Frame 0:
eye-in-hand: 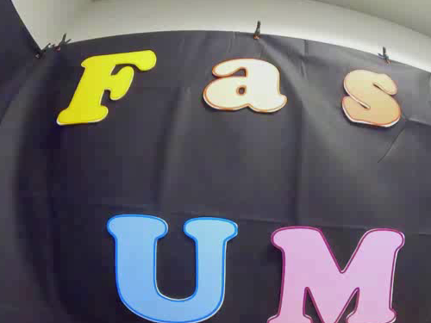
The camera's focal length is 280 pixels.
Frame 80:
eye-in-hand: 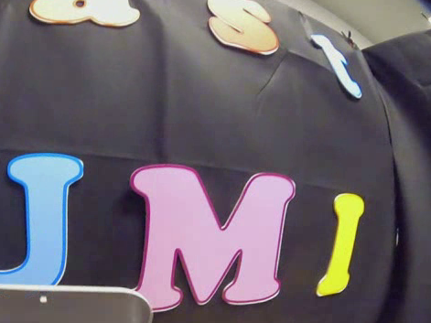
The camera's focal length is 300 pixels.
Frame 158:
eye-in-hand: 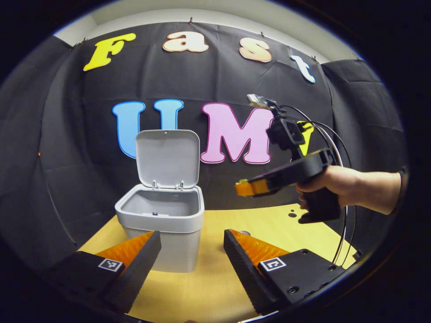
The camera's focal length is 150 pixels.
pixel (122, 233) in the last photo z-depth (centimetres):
45.1
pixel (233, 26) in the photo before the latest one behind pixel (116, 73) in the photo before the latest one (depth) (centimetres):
14.5
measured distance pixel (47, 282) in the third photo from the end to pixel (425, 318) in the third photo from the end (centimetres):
113.0
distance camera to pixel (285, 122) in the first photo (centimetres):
70.8
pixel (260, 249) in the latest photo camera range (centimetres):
9.3
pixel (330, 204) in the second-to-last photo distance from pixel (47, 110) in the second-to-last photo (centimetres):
66.8
